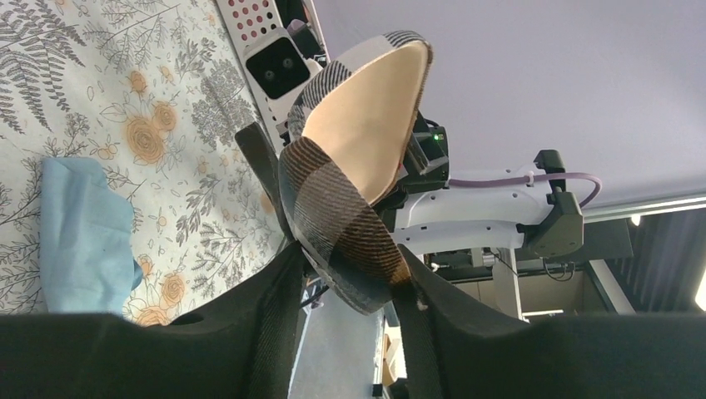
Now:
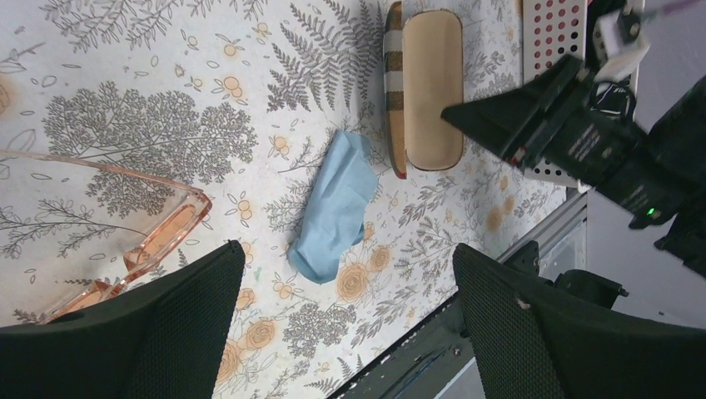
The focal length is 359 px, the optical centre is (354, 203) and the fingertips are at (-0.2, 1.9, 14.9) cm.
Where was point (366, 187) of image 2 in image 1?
[120, 217]
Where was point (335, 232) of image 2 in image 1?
[101, 285]
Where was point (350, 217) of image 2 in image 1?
[113, 259]
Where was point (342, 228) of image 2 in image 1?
[109, 276]
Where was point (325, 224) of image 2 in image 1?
[83, 281]
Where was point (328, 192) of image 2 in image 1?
[67, 241]
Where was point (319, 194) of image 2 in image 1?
[53, 248]
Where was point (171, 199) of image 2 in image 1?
out of view
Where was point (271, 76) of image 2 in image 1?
out of view
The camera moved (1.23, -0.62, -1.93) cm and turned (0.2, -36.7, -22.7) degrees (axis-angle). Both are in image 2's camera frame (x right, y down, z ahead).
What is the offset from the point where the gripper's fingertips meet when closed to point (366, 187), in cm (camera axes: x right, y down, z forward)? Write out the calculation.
In image 1: (120, 217)
Lens distortion: small, but the shift is too small to rely on once the turn is undone
Depth ≈ 36.7 cm
Right of the camera = (x − centre x) × depth / focal length = (366 − 354) × 36.7 / 359 = 1.2 cm
Down from the camera = (y − centre y) × depth / focal length = (187 − 203) × 36.7 / 359 = -1.6 cm
From the fingertips = (right, down, depth) − fingertips = (1.2, -1.6, 36.7) − (-0.2, 1.9, 14.9) = (1.4, -3.5, 21.8) cm
If I closed now, would that point be between the fingertips? no
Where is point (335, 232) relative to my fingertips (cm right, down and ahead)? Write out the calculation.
In image 1: (101, 285)
Lens distortion: small, but the shift is too small to rely on once the turn is undone
Depth ≈ 33.9 cm
Right of the camera = (x − centre x) × depth / focal length = (335 − 354) × 33.9 / 359 = -1.8 cm
Down from the camera = (y − centre y) × depth / focal length = (232 − 203) × 33.9 / 359 = 2.7 cm
From the fingertips = (right, down, depth) − fingertips = (-1.8, 2.7, 33.9) − (-0.2, 1.9, 14.9) = (-1.6, 0.8, 19.0) cm
If I closed now, would that point be between the fingertips? no
